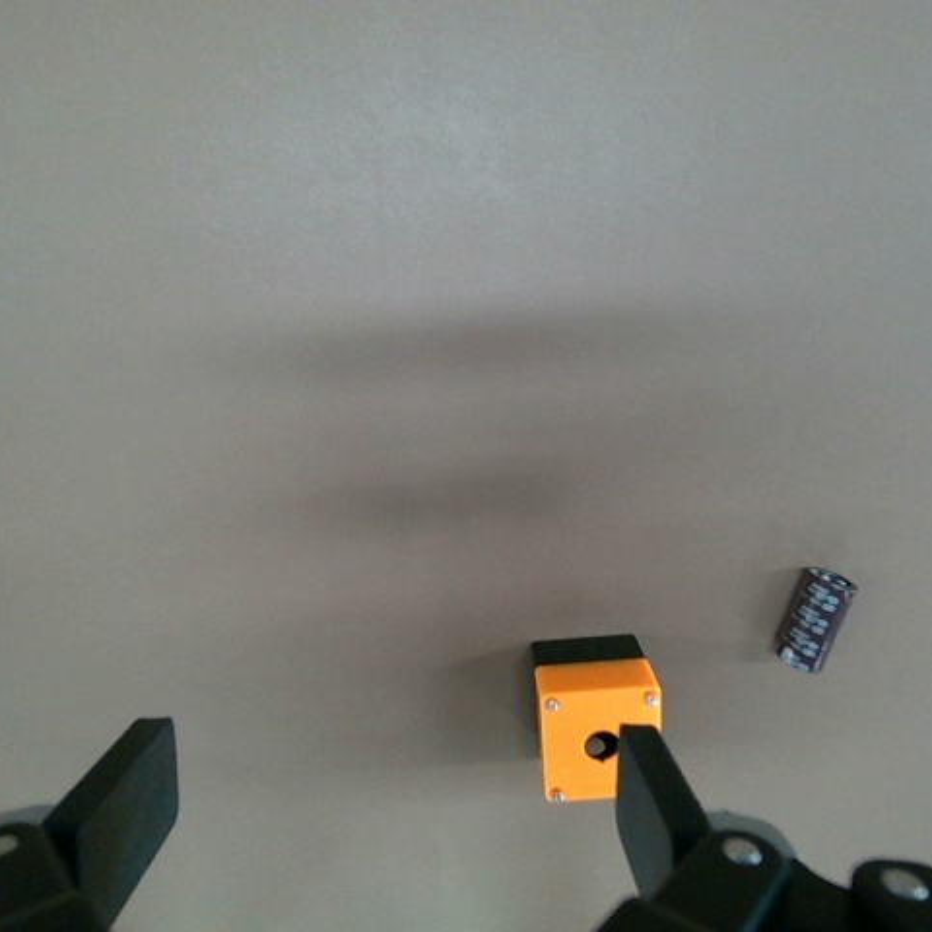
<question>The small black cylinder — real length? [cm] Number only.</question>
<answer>6.5</answer>
